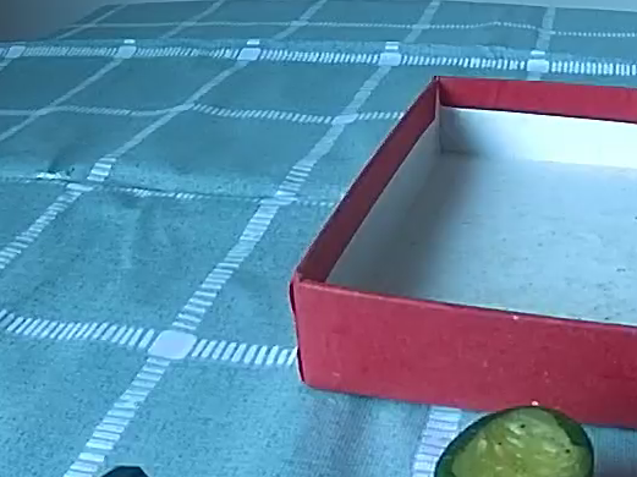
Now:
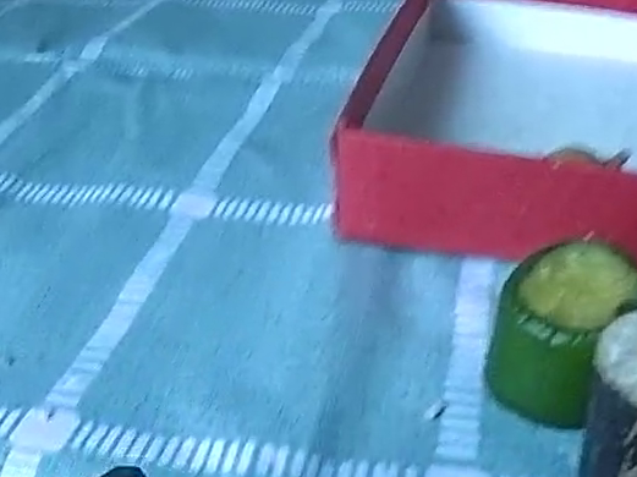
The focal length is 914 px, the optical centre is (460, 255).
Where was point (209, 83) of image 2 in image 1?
[209, 207]
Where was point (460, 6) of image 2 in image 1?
[470, 118]
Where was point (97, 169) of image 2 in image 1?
[86, 303]
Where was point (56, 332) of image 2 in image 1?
out of view
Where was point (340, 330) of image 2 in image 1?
out of view
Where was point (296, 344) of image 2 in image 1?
out of view
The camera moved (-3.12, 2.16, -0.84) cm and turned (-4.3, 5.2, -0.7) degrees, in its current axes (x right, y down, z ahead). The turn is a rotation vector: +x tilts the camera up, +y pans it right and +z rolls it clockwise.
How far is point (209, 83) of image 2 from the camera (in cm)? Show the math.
In image 1: (209, 207)
Lens distortion: too large to triangulate
Estimated depth: about 34.8 cm
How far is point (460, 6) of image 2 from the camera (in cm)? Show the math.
In image 1: (470, 118)
Lens distortion: too large to triangulate
Estimated depth: about 39.1 cm
